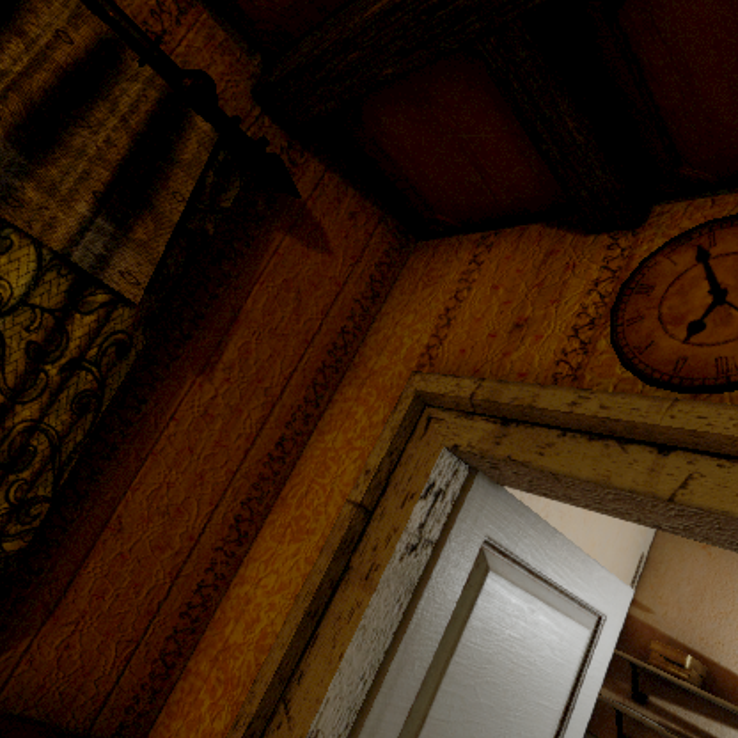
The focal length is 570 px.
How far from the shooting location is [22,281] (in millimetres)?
1254

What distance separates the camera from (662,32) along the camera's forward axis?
3.68 feet

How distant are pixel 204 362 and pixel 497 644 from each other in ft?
3.93

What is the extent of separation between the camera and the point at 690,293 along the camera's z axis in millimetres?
1227

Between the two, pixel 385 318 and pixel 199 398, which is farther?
pixel 385 318

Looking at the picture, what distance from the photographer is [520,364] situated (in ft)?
4.79

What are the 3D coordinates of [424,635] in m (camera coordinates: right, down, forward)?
(0.15, 0.69, 1.43)

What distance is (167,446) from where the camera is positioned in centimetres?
164

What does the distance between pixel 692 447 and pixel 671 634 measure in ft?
9.27

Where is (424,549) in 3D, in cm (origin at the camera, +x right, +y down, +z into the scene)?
(15, 47, 146)

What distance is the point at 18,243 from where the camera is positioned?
125 centimetres

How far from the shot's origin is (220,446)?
68.5 inches

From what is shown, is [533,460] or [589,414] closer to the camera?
[589,414]

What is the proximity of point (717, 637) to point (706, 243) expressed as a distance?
2.77 m

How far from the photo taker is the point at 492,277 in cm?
174

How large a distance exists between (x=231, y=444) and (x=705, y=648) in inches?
116

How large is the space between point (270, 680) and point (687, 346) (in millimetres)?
1236

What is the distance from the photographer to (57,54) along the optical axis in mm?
1234

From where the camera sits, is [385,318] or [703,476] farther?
[385,318]

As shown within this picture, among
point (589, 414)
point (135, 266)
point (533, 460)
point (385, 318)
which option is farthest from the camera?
point (385, 318)

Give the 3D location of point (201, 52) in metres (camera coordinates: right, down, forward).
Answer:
(-0.46, -0.88, 1.64)

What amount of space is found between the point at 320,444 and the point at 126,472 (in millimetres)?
587

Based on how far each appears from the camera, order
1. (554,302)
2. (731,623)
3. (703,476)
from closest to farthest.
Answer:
(703,476) < (554,302) < (731,623)
